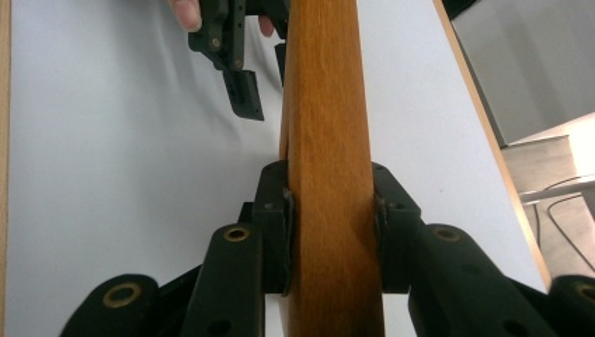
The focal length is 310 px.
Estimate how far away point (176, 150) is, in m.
0.227
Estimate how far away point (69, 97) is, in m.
0.205
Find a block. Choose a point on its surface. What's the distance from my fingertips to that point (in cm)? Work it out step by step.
Where the fingertips would meet: pixel (321, 186), depth ≈ 11.2 cm
Block: pixel (330, 141), depth ≈ 8.7 cm
Ahead = object depth - fingertip depth = 8.7 - 11.2 = -2.5 cm
Right of the fingertips ≈ 0.1 cm
Down from the fingertips ≈ -1.4 cm
Distance = √(ahead² + right² + down²) = √((-2.5)² + 0.1² + (-1.4)²) = 2.9 cm
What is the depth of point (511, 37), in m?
1.527
